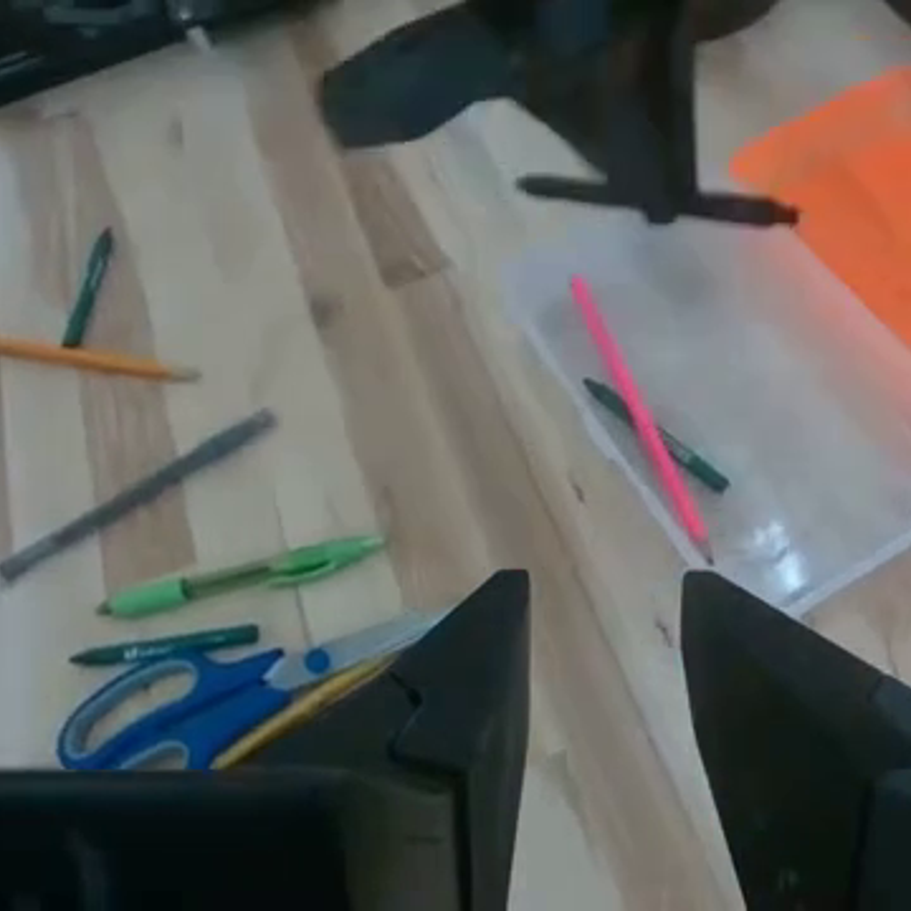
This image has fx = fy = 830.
the dark green pen seen at (699, 469) lateral offset from the jaws (centimeters; count right as positive): 6.7
forward reach from the fingertips to the dark green pen seen at (699, 469) (centimeters): 25.5
